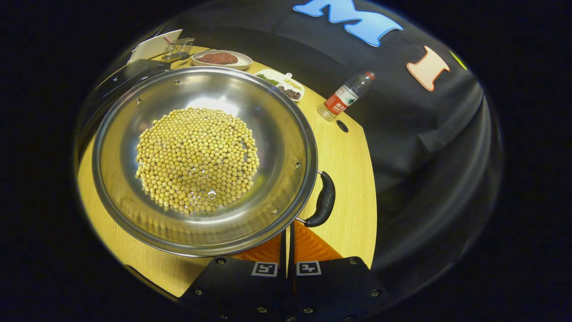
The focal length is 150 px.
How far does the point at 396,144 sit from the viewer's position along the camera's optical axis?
541 mm

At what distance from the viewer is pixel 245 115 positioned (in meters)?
0.214

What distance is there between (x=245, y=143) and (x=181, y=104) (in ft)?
0.448

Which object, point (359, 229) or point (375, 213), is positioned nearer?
point (359, 229)

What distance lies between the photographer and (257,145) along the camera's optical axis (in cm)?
20.4

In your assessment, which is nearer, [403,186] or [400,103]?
[400,103]

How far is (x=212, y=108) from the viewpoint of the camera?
19.6 cm

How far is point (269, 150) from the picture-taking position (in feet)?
0.660

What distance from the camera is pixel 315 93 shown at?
49.7 cm

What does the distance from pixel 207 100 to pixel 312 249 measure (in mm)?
263

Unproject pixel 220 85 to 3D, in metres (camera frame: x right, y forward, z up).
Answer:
(-0.109, 0.185, 0.148)

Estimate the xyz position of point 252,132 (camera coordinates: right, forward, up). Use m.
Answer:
(-0.052, 0.210, 0.055)

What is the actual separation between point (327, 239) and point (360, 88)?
1.316 ft

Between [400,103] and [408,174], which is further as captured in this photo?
[408,174]

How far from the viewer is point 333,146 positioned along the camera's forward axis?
345mm

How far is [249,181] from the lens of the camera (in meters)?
0.174

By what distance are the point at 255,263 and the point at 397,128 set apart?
0.707 meters
